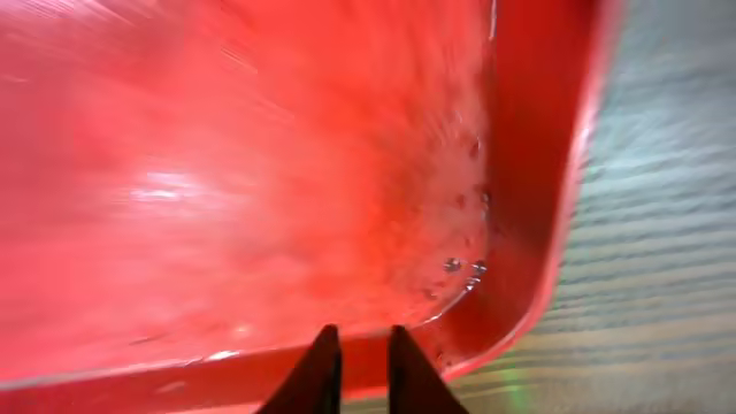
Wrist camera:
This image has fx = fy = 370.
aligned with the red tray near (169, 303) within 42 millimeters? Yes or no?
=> No
